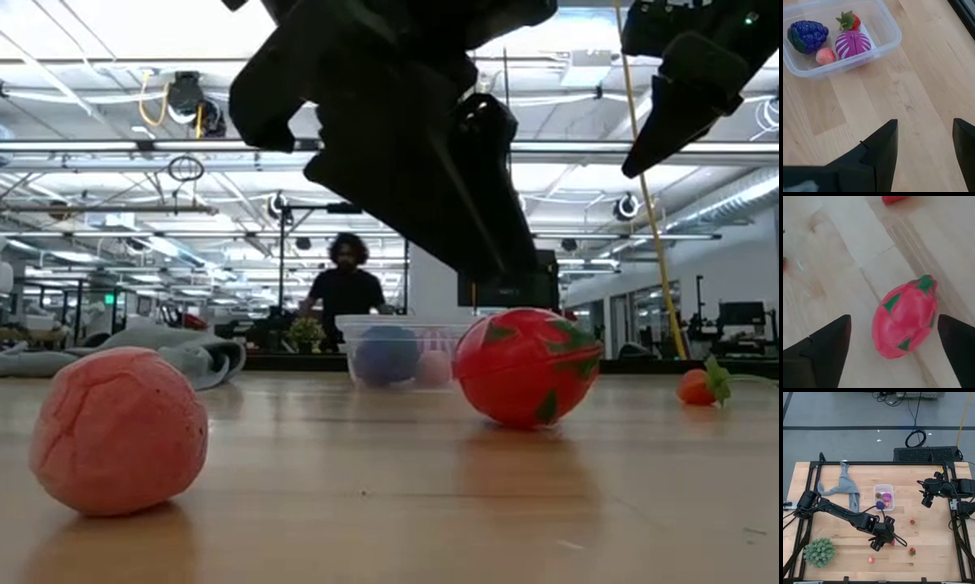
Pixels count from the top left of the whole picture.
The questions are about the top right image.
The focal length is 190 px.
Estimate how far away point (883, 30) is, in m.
0.337
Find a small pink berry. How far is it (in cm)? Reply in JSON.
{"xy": [825, 56], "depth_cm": 28.8}
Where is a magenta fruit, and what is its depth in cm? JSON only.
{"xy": [853, 45], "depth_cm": 29.0}
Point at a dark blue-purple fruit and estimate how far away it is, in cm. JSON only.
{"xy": [807, 35], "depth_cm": 27.6}
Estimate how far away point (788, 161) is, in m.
0.251
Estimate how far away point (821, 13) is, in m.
0.303
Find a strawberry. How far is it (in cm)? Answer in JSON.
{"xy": [848, 20], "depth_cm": 31.9}
